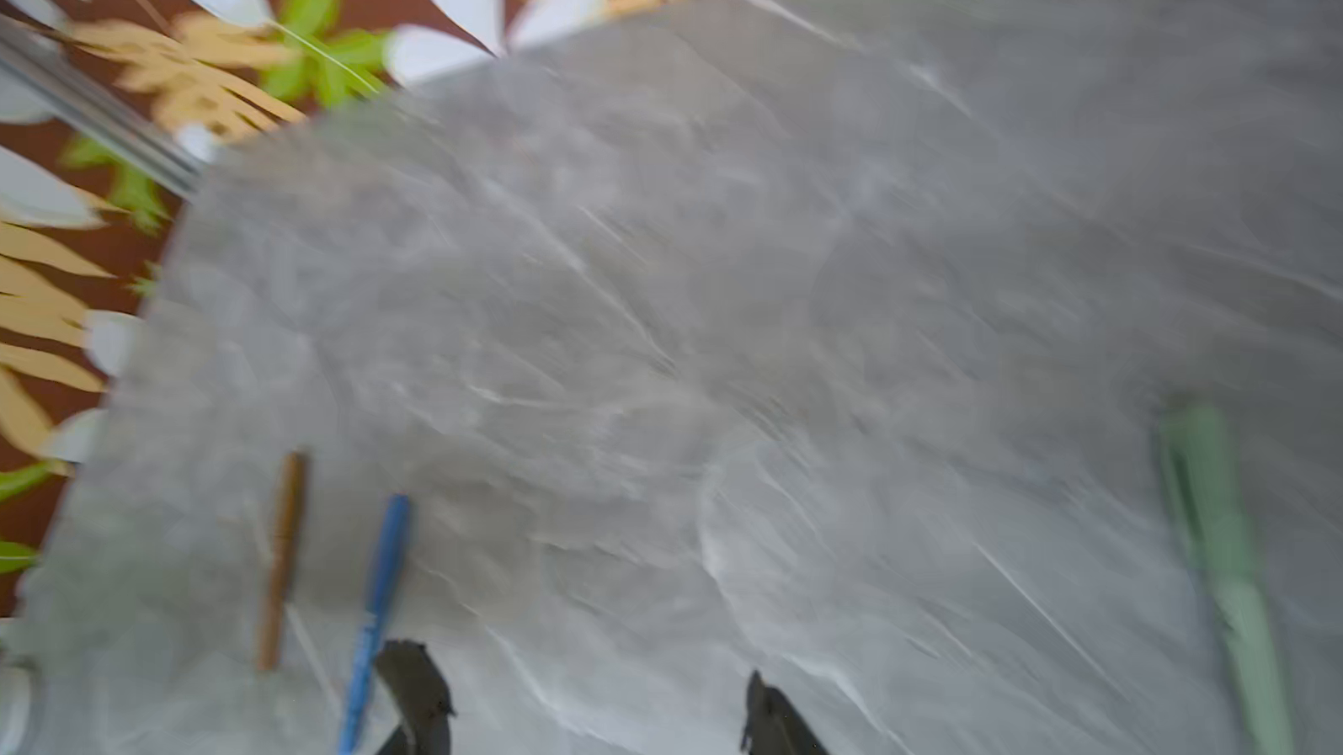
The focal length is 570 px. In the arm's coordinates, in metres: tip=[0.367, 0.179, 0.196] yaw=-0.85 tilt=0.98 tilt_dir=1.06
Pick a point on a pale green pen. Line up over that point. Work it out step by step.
Pale green pen: pixel (1196, 448)
Where the gripper would land: (776, 694)
Offset right in the picture ≈ 0.161 m
Offset up in the picture ≈ 0.076 m
Picture right, in the arm's axes = (cos(yaw), sin(yaw)) = (cos(-0.85), sin(-0.85)) = (0.660, -0.751)
Picture up, in the arm's axes = (-sin(yaw), cos(yaw)) = (0.751, 0.660)
Move = offset right × picture right + offset up × picture up = 0.161 × (0.660, -0.751) + 0.076 × (0.751, 0.660) = (0.163, -0.071) m
New position = tip + move = (0.367, 0.179) + (0.163, -0.071) = (0.530, 0.108) m
Length of the move = √(0.163² + (-0.071)²) = 0.178 m
Lined up before the move (within 0.02 m)? 0.178 ≥ 0.02, so no
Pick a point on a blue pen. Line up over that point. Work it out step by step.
Blue pen: pixel (394, 529)
Where the gripper would land: (776, 694)
Offset right in the picture ≈ -0.218 m
Offset up in the picture ≈ 0.088 m
Picture right, in the arm's axes = (cos(yaw), sin(yaw)) = (cos(-0.85), sin(-0.85)) = (0.660, -0.751)
Picture up, in the arm's axes = (-sin(yaw), cos(yaw)) = (0.751, 0.660)
Move = offset right × picture right + offset up × picture up = -0.218 × (0.660, -0.751) + 0.088 × (0.751, 0.660) = (-0.078, 0.222) m
New position = tip + move = (0.367, 0.179) + (-0.078, 0.222) = (0.289, 0.401) m
Length of the move = √((-0.078)² + 0.222²) = 0.235 m
Lined up before the move (within 0.02 m)? 0.235 ≥ 0.02, so no
